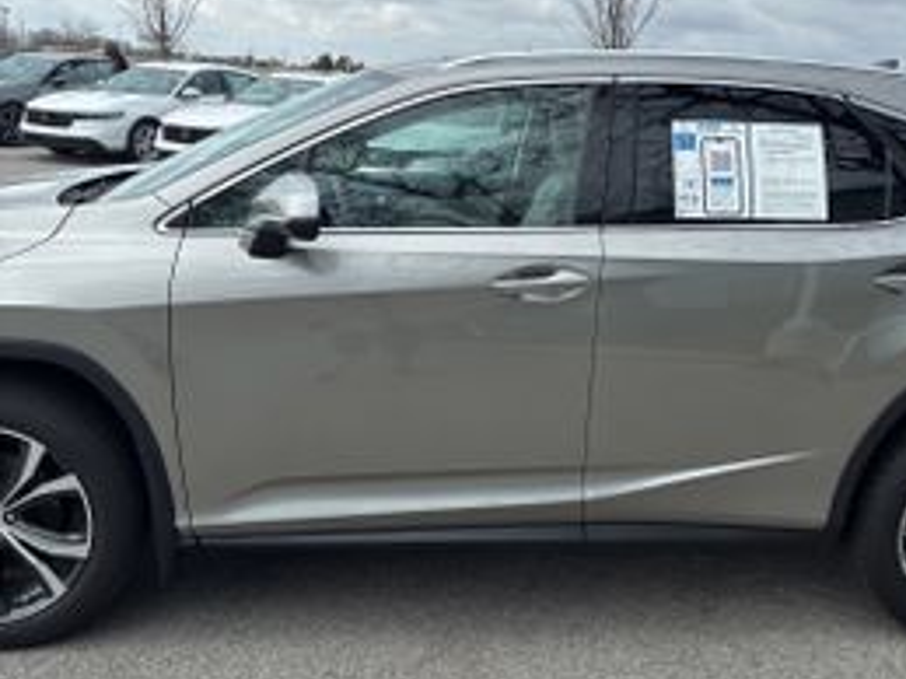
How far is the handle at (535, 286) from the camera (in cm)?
279.1
